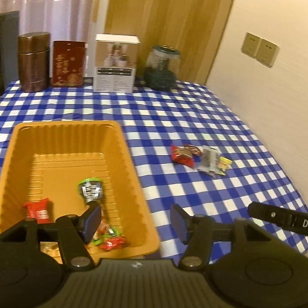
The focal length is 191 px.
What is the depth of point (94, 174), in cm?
36.0
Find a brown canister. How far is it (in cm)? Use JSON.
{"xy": [34, 65], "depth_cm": 48.1}
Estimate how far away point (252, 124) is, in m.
0.61
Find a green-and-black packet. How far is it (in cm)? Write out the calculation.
Position in the image: (91, 189)
Edge pixels: (78, 192), (102, 189)
Size in pixels = sqrt((102 - 78)**2 + (192 - 189)**2) = 24 px
Real size ~ 4.2 cm
Depth = focal length * real size / size in pixels = 191 * 4.2 / 24 = 33.4 cm
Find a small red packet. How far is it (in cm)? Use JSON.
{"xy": [39, 210], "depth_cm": 25.3}
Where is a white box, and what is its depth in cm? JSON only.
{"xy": [116, 66], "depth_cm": 54.5}
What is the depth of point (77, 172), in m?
0.35
